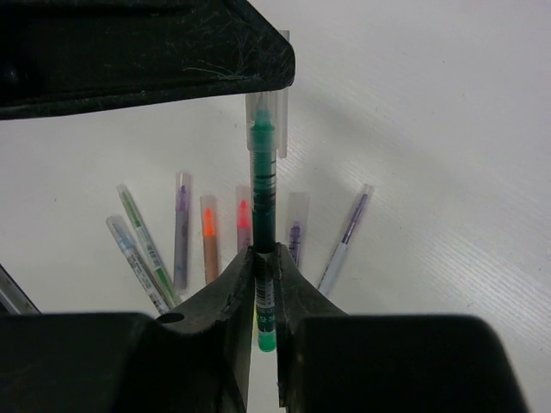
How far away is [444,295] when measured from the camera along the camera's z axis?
0.260 meters

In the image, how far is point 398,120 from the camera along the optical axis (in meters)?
0.284

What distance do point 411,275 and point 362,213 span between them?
62 millimetres

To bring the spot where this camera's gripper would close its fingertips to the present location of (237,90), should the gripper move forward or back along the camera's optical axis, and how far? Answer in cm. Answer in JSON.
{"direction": "back", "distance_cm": 5.0}

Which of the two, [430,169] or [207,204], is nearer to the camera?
[430,169]

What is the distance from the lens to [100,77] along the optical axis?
3.41 inches

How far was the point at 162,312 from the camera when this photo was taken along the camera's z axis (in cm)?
7.7

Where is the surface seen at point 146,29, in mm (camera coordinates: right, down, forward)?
(-34, -47, 87)

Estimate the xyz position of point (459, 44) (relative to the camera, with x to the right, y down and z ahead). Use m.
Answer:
(0.150, -0.136, 0.277)

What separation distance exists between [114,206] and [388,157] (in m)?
0.275

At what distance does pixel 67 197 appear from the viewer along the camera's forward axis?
37.4 centimetres

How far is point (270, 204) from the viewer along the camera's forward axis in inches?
5.29

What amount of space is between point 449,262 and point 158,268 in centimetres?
25.8

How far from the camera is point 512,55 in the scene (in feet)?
0.870

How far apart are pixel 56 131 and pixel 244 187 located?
0.809 feet

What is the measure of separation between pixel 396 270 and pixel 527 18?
22.4 cm

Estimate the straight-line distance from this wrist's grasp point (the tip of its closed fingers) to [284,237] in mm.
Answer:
152

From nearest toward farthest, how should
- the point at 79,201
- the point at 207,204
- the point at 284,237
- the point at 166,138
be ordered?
the point at 284,237 < the point at 207,204 < the point at 166,138 < the point at 79,201

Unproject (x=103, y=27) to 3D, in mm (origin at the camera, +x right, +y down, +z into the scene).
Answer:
(-43, -46, 84)

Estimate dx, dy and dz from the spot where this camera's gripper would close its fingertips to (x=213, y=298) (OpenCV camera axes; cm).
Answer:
(-1.1, 0.4, -6.1)

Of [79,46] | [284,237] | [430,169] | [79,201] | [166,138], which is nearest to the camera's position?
[79,46]

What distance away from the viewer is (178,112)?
346 millimetres

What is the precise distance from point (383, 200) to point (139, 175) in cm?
24.2

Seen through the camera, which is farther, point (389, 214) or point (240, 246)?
point (240, 246)

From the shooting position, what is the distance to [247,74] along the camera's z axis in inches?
3.86

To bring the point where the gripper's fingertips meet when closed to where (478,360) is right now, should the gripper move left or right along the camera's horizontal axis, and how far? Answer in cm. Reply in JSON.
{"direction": "right", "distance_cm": 2.4}
